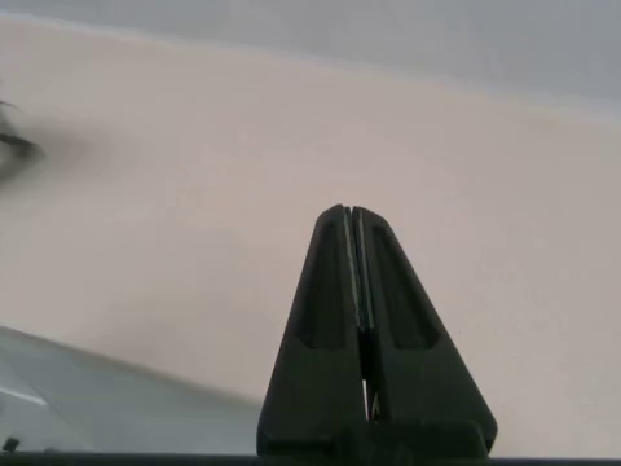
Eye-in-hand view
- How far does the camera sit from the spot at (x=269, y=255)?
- around 37.7 centimetres
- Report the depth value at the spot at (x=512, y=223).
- around 40.4 centimetres
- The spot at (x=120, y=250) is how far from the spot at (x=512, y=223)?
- around 36.4 centimetres
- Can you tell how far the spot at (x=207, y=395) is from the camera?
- around 31.0 centimetres
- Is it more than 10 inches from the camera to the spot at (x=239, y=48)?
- yes
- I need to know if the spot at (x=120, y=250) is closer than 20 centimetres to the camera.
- no
